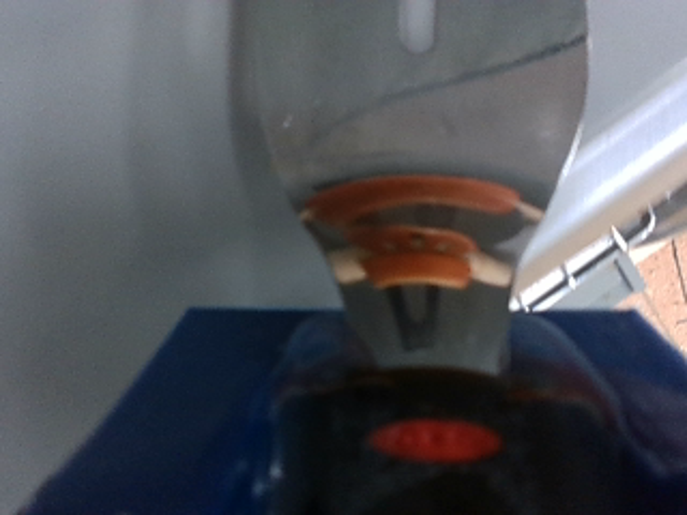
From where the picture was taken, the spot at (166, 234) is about 10.4 cm away.
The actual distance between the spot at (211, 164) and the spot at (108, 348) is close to 3.3 cm.
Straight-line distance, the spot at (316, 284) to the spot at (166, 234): 2.5 cm.
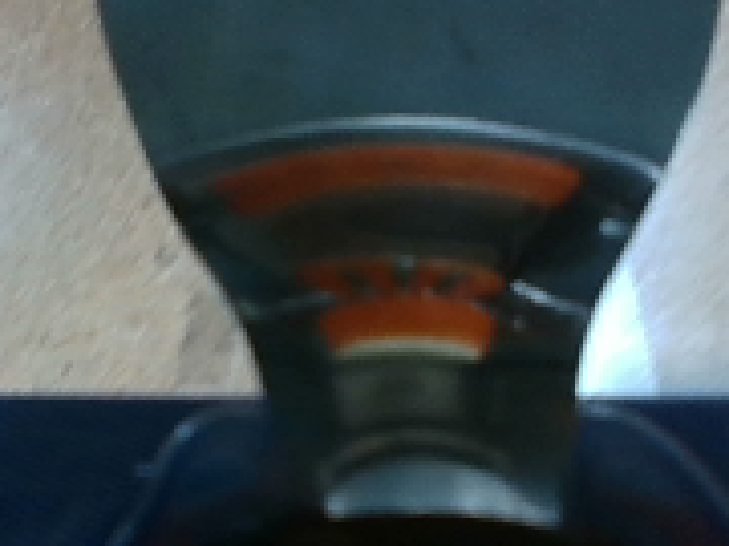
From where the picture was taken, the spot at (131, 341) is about 26.9 cm away.
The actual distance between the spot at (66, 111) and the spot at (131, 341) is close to 5.2 cm.
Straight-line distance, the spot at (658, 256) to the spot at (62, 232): 12.8 cm.
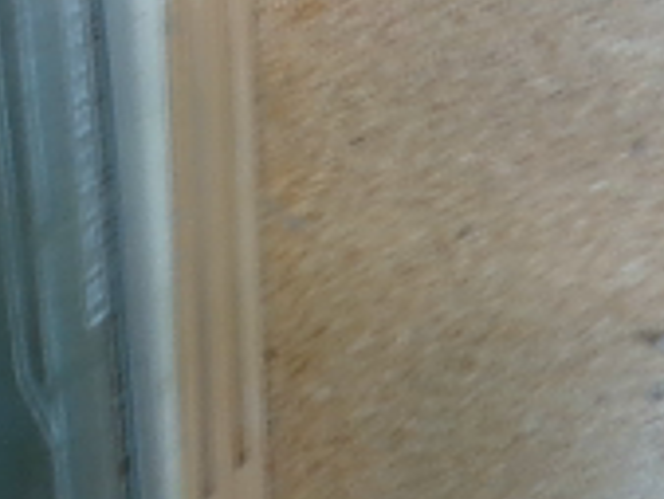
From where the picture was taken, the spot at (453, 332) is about 29.3 cm away.
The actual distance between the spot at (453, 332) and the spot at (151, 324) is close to 8.7 cm.
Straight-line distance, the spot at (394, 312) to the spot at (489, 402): 3.2 cm.
